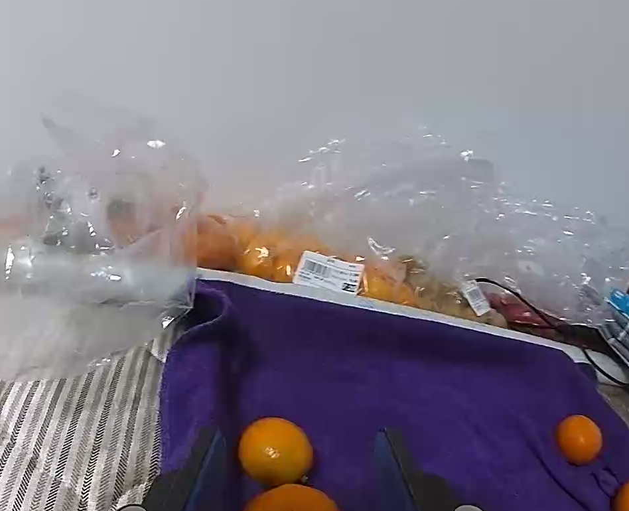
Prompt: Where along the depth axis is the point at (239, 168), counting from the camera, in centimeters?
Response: The range from the camera to the point at (239, 168) is 41.4 cm.

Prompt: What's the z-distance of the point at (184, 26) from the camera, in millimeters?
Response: The distance between the lens and the point at (184, 26) is 351 mm.

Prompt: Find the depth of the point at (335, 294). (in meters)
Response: The z-distance from the camera to the point at (335, 294) is 0.313 m.

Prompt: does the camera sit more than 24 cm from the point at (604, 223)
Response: Yes.

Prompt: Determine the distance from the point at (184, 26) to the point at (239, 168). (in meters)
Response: Taking depth into account, the point at (184, 26) and the point at (239, 168) are 0.166 m apart.

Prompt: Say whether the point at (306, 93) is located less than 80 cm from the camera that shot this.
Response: Yes.

